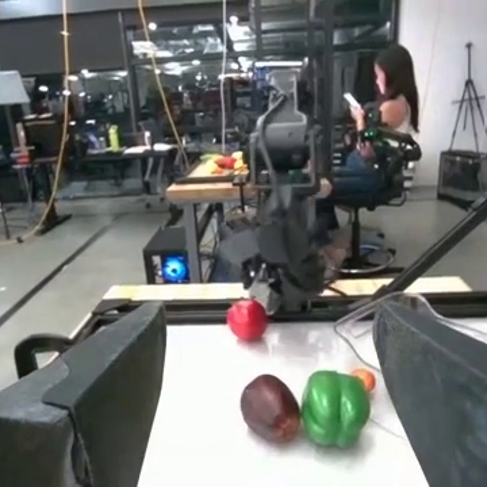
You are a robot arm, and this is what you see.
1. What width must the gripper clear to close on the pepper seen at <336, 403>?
It measures about 7.6 cm.
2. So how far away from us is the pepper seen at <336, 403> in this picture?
About 49.3 cm from the camera.
